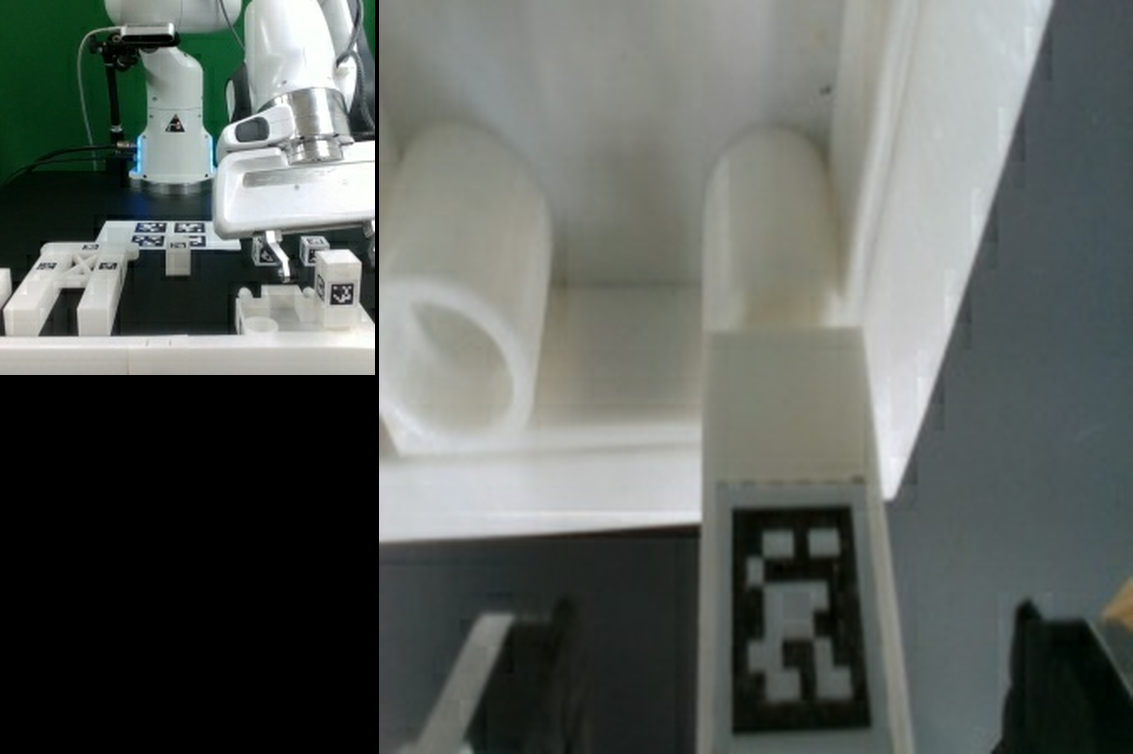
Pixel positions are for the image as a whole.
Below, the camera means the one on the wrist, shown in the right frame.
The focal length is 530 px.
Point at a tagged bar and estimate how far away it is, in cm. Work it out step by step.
Location: (797, 574)
Endpoints: (703, 542), (885, 542)
Size in the image = 885 − 703 = 182 px
True size ≈ 3.0 cm
Depth = focal length × true size ÷ size in the image = 530 × 3.0 ÷ 182 = 8.7 cm
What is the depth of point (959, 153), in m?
0.092
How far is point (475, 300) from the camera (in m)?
0.102
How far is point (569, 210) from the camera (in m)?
0.127
